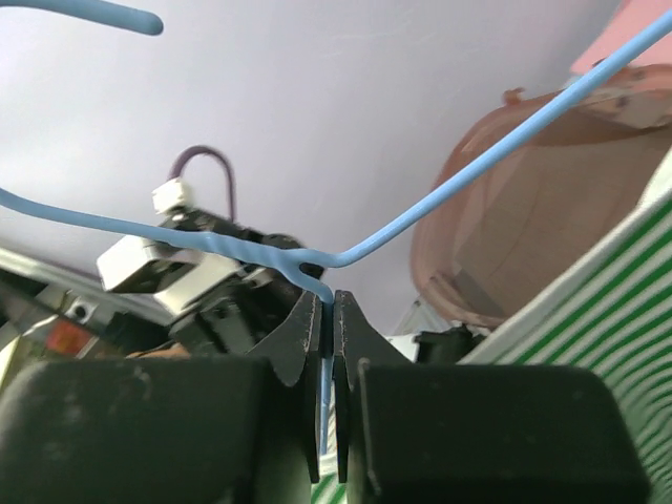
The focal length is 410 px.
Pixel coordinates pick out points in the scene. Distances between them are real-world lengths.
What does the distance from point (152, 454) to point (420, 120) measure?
0.752 m

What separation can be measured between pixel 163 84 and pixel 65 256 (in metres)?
0.344

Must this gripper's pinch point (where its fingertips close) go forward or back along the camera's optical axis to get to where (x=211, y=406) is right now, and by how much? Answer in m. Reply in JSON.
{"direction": "back", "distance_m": 0.114}

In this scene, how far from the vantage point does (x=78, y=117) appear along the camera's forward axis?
0.630 meters

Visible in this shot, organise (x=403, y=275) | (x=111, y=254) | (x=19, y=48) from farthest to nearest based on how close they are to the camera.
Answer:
(x=403, y=275) → (x=19, y=48) → (x=111, y=254)

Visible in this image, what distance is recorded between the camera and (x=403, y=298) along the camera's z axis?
2.783 feet

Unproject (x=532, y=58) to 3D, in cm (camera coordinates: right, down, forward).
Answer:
(34.3, -33.9, 71.4)

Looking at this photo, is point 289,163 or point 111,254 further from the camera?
point 289,163

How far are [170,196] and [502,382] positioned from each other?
0.836ft

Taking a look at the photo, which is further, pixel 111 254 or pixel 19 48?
pixel 19 48

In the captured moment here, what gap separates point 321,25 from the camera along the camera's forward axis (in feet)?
2.099

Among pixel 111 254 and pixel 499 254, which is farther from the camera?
pixel 499 254

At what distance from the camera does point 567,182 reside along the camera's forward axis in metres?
0.614

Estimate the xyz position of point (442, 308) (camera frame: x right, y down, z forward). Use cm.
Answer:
(15.1, 8.1, 59.0)

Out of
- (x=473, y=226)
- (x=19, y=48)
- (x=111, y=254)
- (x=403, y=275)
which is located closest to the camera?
(x=111, y=254)

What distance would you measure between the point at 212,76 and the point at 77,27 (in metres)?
0.194

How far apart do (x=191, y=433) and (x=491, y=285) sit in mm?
694

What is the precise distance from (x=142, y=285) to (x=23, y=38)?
0.576 meters

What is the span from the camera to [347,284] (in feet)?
2.663

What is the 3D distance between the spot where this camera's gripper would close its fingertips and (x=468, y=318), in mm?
430

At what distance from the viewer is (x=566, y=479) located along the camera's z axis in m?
0.029

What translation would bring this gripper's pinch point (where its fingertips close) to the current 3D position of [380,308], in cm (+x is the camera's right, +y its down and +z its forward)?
(9.1, 9.8, 69.6)

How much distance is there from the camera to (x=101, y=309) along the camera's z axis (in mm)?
723

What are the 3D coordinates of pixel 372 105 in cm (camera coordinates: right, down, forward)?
(5.9, -24.9, 69.9)

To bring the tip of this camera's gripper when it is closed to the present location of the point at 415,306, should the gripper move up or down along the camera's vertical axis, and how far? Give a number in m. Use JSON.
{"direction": "down", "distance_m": 0.094}

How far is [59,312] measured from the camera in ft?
1.896

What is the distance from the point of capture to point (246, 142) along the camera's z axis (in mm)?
686
